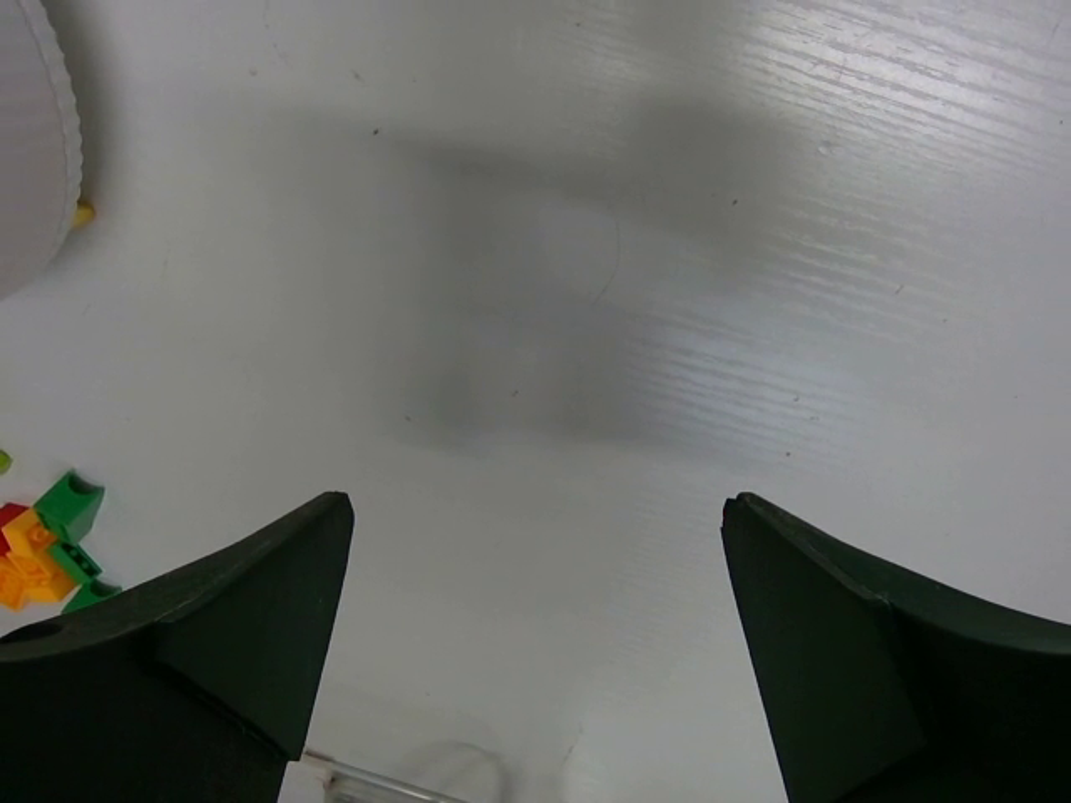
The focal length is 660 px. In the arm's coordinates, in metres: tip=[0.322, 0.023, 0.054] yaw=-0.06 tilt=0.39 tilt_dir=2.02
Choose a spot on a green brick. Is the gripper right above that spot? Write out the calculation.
Green brick: pixel (69, 509)
Going straight down, the gripper lands at: (580, 370)
Offset right in the picture ≈ -0.210 m
Offset up in the picture ≈ -0.077 m
Picture right, in the arm's axes = (cos(yaw), sin(yaw)) = (cos(-0.06), sin(-0.06)) = (0.998, -0.060)
Picture up, in the arm's axes = (-sin(yaw), cos(yaw)) = (0.060, 0.998)
Move = offset right × picture right + offset up × picture up = -0.210 × (0.998, -0.060) + (-0.077) × (0.060, 0.998) = (-0.214, -0.064) m
Target = tip + move = (0.322, 0.023) + (-0.214, -0.064) = (0.108, -0.041) m
Distance to move = √((-0.214)² + (-0.064)²) = 0.223 m
Lined up (within 0.02 m)? 0.223 ≥ 0.02, so no
